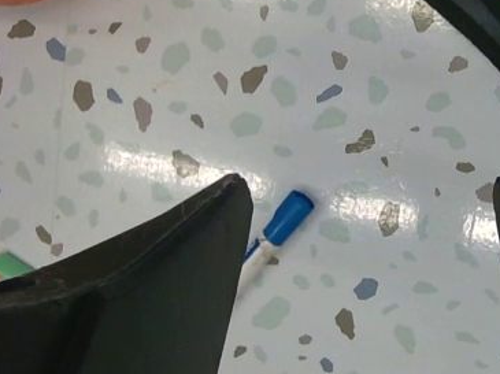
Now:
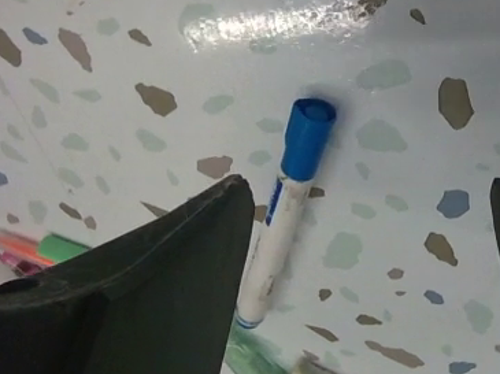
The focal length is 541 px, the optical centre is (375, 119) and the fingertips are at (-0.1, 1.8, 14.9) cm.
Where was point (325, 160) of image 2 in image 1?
[291, 238]
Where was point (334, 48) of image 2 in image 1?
[328, 165]
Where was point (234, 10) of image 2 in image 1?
[274, 124]
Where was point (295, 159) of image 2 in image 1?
[277, 228]
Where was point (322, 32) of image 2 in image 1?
[324, 154]
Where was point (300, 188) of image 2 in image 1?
[270, 251]
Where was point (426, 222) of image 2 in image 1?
[343, 299]
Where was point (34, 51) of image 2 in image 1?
[106, 105]
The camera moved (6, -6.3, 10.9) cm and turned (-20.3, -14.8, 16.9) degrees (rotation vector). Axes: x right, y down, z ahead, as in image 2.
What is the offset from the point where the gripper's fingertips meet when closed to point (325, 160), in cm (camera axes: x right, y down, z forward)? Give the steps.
Same point in image 1: (291, 238)
Lens distortion: small
Without the rotation = (291, 238) rotated by (20.3, 14.8, -16.9) degrees = (441, 44)
Parallax in x = 441 - 325 = 116 px
Pixels from centre = 441 - 375 = 66 px
Depth = (focal length * move right - pixels from centre * move ahead) / parallax = (541 * 6 - 66 * 10.9) / 116 = (3246 - 719.4) / 116 = 2526.6 / 116 = 21.8 cm
Right of the camera = (x - centre x) * depth / focal length = (325 - 375) * 21.8 / 541 = -2.0 cm
Down from the camera = (y - centre y) * depth / focal length = (160 - 119) * 21.8 / 541 = 1.7 cm
From the fingertips = (right, down, depth) - fingertips = (-2.0, 1.7, 21.8) - (-0.1, 1.8, 14.9) = (-1.9, -0.1, 6.9) cm
If I closed now, would that point be between the fingertips? no
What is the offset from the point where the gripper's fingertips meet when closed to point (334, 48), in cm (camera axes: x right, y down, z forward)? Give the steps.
Same point in image 1: (328, 165)
Lens distortion: small
Without the rotation = (328, 165) rotated by (20.3, 14.8, -16.9) degrees = (456, -38)
Parallax in x = 456 - 334 = 122 px
Pixels from centre = 456 - 375 = 81 px
Depth = (focal length * move right - pixels from centre * move ahead) / parallax = (541 * 6 - 81 * 10.9) / 122 = (3246 - 882.9) / 122 = 2363.1 / 122 = 19.4 cm
Right of the camera = (x - centre x) * depth / focal length = (334 - 375) * 19.4 / 541 = -1.5 cm
Down from the camera = (y - centre y) * depth / focal length = (48 - 119) * 19.4 / 541 = -2.5 cm
From the fingertips = (right, down, depth) - fingertips = (-1.5, -2.5, 19.4) - (-0.1, 1.8, 14.9) = (-1.4, -4.3, 4.5) cm
If I closed now, would that point be between the fingertips? no
